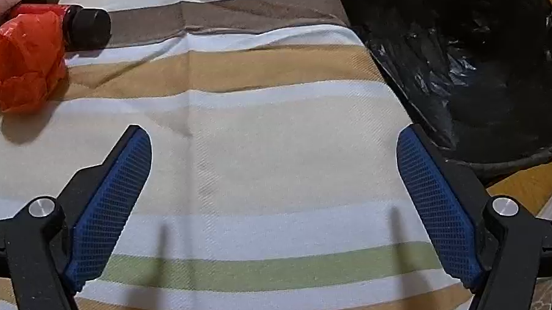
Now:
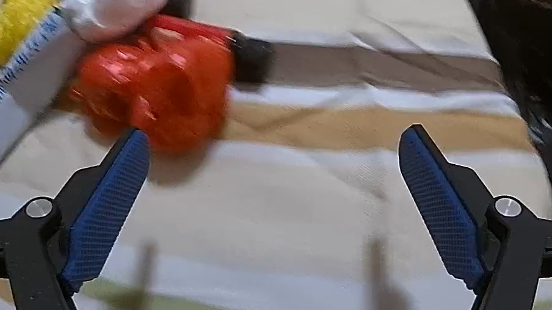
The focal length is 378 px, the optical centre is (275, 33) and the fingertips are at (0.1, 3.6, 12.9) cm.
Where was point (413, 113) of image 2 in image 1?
[229, 53]
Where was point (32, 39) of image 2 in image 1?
out of view
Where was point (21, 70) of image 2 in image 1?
out of view
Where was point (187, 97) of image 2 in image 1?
[18, 62]
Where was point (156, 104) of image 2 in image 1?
[0, 72]
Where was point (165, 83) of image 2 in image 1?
[3, 53]
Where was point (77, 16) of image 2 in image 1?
out of view
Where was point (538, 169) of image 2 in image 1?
[381, 98]
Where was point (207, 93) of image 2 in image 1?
[36, 57]
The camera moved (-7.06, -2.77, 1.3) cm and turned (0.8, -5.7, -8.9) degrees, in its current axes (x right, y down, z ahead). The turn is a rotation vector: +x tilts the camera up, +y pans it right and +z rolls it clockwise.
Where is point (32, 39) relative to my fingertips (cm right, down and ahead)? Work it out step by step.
Same point in image 1: out of view, so can't triangulate
Estimated depth ≈ 15.9 cm
Right of the camera ≈ -12.0 cm
Down from the camera ≈ 0.3 cm
From the fingertips = (right, down, depth) − fingertips = (-12.0, 0.3, 15.9) − (0.1, 3.6, 12.9) = (-12.1, -3.3, 3.0) cm
Between the fingers? no
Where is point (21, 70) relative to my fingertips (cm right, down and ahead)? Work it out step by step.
Same point in image 1: out of view, so can't triangulate
Estimated depth ≈ 15.6 cm
Right of the camera ≈ -12.6 cm
Down from the camera ≈ 1.9 cm
From the fingertips = (right, down, depth) − fingertips = (-12.6, 1.9, 15.6) − (0.1, 3.6, 12.9) = (-12.7, -1.7, 2.7) cm
Between the fingers? no
